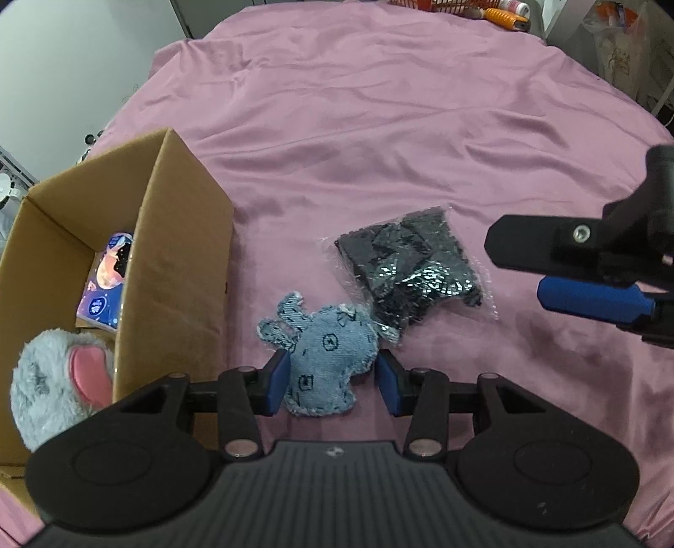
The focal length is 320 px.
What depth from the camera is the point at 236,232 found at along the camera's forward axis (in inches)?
8.10

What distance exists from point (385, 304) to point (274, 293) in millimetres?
68

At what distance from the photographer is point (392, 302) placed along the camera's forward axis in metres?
0.149

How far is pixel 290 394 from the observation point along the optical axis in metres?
0.149

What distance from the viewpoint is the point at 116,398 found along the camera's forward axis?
3.13 inches

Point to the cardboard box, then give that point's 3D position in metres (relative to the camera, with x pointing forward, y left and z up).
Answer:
(177, 269), at (0.129, 0.070, 0.005)

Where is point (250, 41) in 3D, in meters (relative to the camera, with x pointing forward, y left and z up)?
(0.269, 0.092, 0.270)

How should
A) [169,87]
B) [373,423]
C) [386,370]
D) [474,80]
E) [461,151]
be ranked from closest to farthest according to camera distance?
[386,370]
[373,423]
[461,151]
[474,80]
[169,87]

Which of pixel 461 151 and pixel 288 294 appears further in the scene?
pixel 461 151

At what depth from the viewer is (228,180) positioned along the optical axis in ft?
0.717

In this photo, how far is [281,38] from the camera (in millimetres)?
267

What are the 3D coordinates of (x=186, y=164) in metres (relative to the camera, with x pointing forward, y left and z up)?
(0.140, 0.075, 0.060)

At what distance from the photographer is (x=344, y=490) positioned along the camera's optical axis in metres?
0.048

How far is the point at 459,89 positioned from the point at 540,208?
13.3cm

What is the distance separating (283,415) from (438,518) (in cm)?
12.7

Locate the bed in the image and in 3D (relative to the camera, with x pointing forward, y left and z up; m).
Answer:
(379,126), at (0.208, -0.034, 0.113)

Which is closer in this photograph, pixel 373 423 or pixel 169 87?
pixel 373 423

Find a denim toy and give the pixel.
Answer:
(324, 358)

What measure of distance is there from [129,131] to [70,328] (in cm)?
22.2

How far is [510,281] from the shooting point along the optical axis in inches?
6.28
